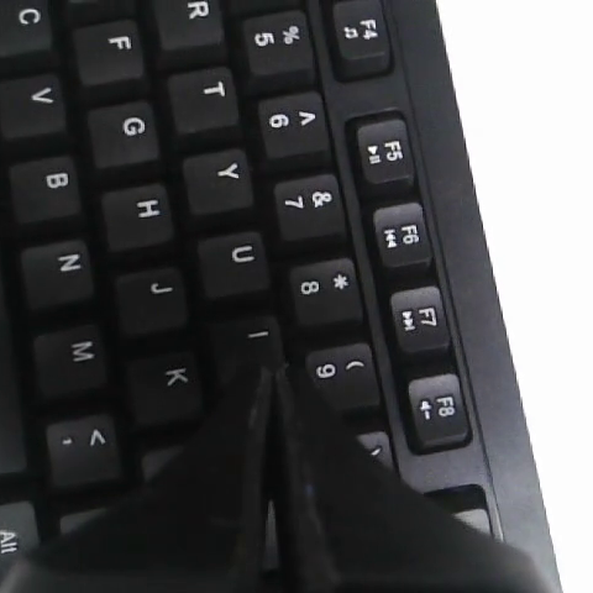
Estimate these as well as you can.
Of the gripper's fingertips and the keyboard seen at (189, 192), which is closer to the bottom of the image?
the gripper's fingertips
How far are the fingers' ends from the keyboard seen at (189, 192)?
about 56 mm
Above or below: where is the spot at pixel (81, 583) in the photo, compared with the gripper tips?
below
